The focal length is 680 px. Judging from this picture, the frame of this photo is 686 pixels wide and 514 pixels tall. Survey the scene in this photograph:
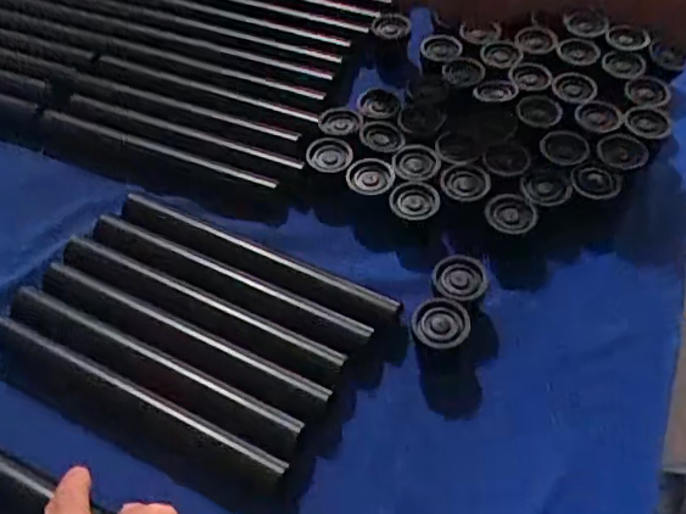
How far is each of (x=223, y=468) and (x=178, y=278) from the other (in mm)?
136

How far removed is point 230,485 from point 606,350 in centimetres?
24.8

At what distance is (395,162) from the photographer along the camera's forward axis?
0.495 meters

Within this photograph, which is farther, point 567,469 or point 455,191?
point 455,191

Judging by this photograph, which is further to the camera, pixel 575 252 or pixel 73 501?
pixel 575 252

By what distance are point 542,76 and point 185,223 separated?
0.307 m

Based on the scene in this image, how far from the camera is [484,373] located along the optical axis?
418 millimetres

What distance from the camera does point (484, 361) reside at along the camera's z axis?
16.50 inches

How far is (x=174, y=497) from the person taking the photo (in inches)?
15.37

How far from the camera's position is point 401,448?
404mm

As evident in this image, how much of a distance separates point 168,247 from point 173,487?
0.163 metres

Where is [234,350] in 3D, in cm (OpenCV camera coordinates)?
(-6.8, 5.9, 42.6)

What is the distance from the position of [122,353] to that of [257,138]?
0.202 meters

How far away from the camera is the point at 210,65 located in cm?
59.1

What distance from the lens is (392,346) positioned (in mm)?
422

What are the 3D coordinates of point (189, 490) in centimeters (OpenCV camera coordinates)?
(-8.8, 13.4, 38.9)

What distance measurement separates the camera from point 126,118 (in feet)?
1.787

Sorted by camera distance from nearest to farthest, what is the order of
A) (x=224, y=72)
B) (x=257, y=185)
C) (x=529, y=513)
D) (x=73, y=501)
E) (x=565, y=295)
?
(x=73, y=501)
(x=529, y=513)
(x=565, y=295)
(x=257, y=185)
(x=224, y=72)

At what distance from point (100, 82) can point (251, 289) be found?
255 mm

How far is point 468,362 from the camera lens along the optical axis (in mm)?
418

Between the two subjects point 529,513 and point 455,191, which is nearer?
point 529,513

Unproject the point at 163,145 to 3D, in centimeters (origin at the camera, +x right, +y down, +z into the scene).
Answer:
(-13.9, -8.7, 52.7)

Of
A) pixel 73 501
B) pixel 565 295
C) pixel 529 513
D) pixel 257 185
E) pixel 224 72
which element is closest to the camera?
pixel 73 501
